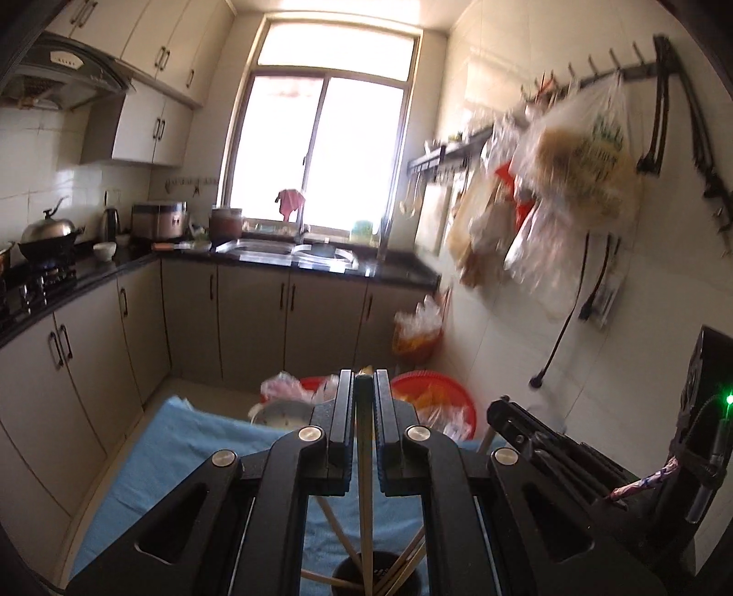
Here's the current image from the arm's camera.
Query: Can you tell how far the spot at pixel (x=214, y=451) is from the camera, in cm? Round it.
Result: About 36 cm.
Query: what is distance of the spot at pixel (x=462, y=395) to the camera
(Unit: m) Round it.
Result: Maybe 0.81 m.
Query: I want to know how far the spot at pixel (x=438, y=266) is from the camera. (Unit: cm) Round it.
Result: 136 cm.
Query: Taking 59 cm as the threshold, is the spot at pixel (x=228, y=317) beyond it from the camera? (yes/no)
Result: yes
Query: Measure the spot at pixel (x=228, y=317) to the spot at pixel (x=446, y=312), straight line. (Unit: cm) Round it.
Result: I'd say 106 cm.
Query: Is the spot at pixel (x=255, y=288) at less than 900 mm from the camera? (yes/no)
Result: no
